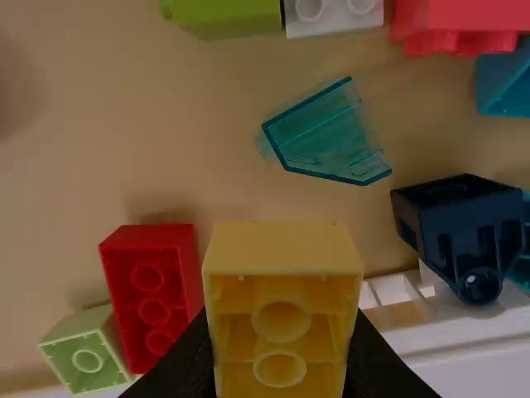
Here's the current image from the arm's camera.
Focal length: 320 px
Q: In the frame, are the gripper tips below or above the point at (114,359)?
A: above
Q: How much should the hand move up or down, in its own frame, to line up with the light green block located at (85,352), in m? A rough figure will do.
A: down 0.05
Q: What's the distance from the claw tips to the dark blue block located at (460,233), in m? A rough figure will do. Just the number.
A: 0.07
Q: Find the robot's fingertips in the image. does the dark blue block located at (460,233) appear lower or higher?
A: higher
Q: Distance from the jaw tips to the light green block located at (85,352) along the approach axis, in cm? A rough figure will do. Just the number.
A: 3
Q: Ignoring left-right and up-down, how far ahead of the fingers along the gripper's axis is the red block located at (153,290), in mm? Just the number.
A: 30
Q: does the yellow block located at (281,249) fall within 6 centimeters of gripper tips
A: yep
